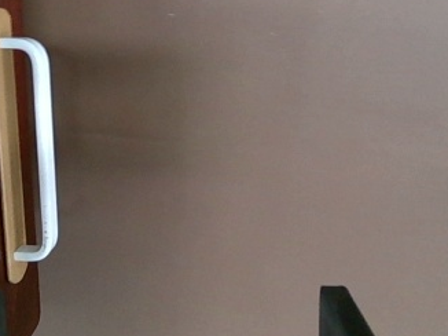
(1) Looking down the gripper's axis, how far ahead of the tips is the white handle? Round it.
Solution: 23 cm
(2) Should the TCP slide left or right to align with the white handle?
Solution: left
